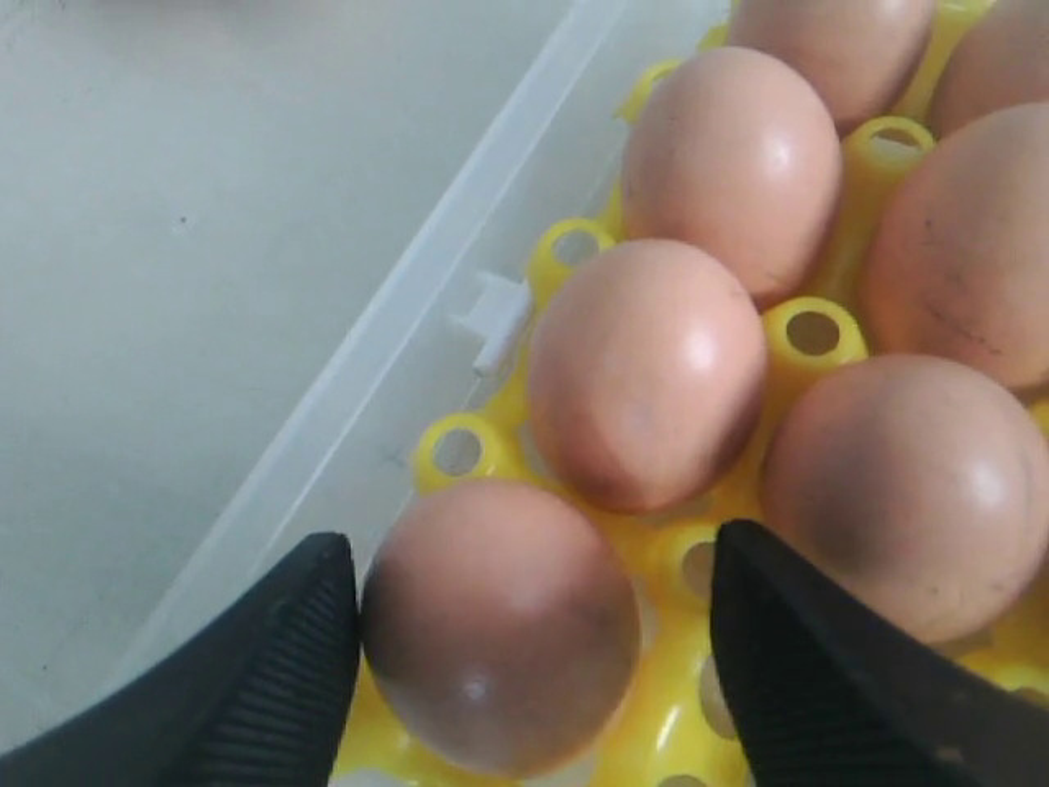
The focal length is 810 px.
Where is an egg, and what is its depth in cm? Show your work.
Position in the image: (500, 622)
Endpoints: (385, 540), (613, 711)
Size in the image = √((613 - 385)² + (711 - 540)²) = 285 px
Physical size ≈ 4.1 cm
Depth = focal length × physical size / size in the image = 810 × 4.1 / 285 = 11.7 cm
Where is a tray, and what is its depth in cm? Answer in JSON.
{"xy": [451, 451], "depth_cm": 15.7}
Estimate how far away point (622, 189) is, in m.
0.164
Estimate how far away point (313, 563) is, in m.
0.104
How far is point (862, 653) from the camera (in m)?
0.081
